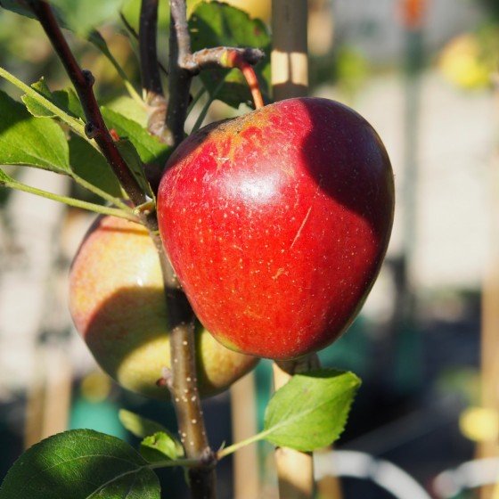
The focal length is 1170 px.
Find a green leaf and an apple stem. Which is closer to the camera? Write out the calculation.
Green leaf: at (230, 35), depth ≈ 43.5 cm
Apple stem: at (247, 74), depth ≈ 34.1 cm
Compare the depths: 34.1 < 43.5
Closer to the camera: apple stem
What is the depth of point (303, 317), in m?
0.35
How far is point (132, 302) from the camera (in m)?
0.42
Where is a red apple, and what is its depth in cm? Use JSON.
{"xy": [279, 224], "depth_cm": 33.9}
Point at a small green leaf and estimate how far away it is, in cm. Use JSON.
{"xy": [310, 410], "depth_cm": 38.5}
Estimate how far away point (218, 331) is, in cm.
35.9
